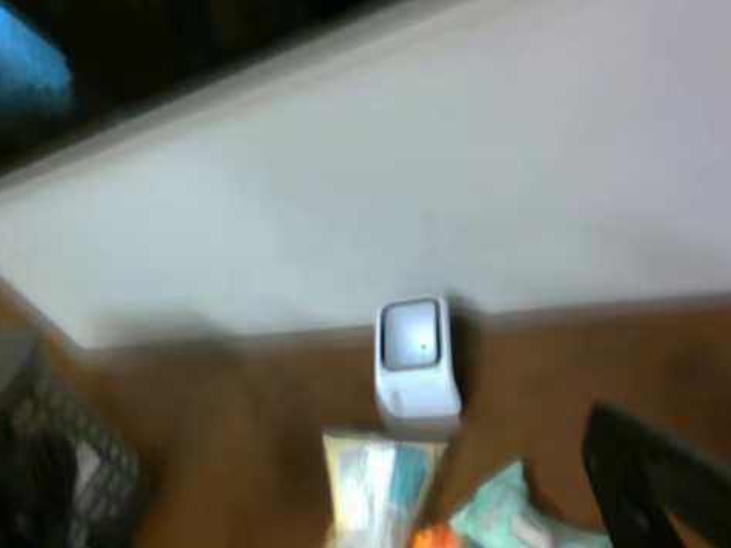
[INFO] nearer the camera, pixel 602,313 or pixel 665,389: pixel 665,389
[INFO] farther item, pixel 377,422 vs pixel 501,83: pixel 377,422
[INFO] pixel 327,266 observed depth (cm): 67
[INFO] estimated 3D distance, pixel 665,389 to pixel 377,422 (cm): 30
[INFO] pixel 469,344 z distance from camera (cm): 63
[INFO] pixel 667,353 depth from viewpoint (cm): 53
